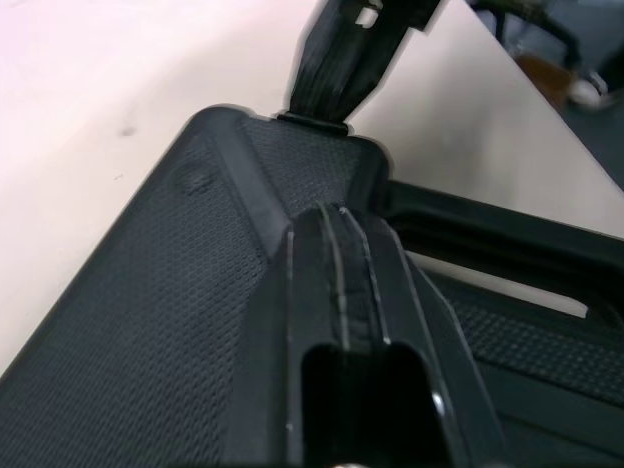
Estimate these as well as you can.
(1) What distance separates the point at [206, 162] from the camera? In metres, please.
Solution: Around 0.117 metres
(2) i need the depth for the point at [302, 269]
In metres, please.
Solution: Around 0.065 metres
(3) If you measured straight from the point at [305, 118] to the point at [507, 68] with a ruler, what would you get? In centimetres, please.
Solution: Around 21.8 centimetres
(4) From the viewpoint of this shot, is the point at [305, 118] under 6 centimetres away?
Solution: No
